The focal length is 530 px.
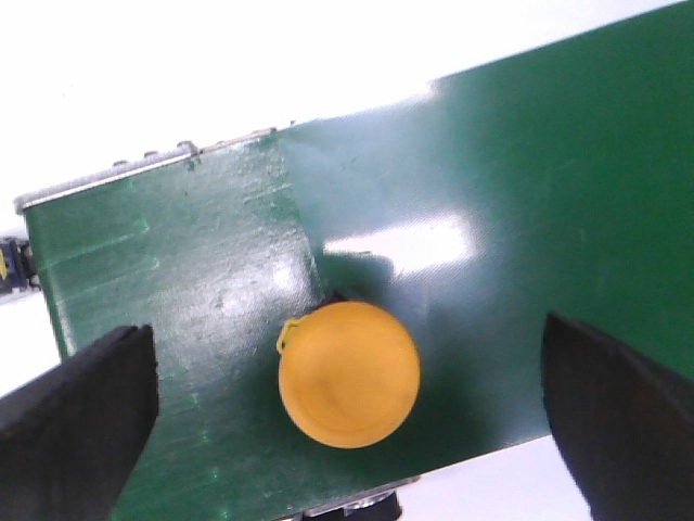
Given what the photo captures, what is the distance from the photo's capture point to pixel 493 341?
0.213 m

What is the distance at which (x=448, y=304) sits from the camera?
21.4 centimetres

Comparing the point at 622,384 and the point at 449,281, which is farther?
the point at 449,281

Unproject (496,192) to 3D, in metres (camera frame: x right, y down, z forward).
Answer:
(0.060, -0.018, 0.216)

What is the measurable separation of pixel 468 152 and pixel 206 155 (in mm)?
107

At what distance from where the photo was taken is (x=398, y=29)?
11.20 inches

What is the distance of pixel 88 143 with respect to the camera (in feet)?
0.940

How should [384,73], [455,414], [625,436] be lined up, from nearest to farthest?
[625,436] → [455,414] → [384,73]

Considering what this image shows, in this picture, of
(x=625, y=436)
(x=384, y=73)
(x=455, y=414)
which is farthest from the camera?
(x=384, y=73)

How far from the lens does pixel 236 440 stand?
0.700ft

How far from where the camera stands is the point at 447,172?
0.713 feet

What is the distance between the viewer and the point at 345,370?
0.463ft

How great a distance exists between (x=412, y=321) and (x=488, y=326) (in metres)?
0.030

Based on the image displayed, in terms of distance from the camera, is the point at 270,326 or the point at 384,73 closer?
the point at 270,326

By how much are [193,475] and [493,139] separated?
0.593 feet

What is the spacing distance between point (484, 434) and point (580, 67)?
0.152m

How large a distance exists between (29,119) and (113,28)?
2.61 inches

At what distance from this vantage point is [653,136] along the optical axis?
216 mm

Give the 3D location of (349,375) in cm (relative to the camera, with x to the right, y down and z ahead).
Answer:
(0.0, 3.7, 14.1)

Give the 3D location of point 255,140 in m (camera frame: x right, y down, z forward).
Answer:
(-0.038, -0.039, 0.219)

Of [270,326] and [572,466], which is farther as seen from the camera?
[270,326]

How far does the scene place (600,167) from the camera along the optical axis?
0.709ft

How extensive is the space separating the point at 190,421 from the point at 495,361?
4.89 inches
